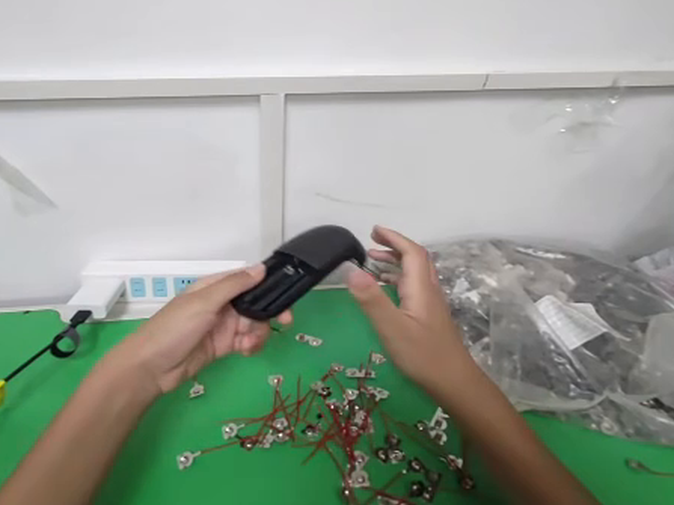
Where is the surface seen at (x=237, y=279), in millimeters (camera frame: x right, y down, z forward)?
(-79, 25, 392)

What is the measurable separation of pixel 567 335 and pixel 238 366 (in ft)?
1.034

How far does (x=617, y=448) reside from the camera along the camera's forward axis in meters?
0.476

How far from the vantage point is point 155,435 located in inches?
17.77

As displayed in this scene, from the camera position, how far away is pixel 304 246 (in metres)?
0.425

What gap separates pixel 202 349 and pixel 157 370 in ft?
0.160

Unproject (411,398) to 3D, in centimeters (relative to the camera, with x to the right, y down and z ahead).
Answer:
(6.4, 16.5, 50.4)

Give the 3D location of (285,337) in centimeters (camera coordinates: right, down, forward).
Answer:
(-5.6, 11.0, 54.8)

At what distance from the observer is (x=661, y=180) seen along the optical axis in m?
0.669

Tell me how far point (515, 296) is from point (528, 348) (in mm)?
63

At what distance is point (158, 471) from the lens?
43.0cm

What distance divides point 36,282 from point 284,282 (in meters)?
0.348

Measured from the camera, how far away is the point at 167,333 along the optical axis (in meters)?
0.359

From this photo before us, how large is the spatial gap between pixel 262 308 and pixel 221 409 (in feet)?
0.504

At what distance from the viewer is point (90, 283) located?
53.4 centimetres

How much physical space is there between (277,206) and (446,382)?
282 millimetres

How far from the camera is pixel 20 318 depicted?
21.31 inches

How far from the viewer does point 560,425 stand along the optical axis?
0.487 metres
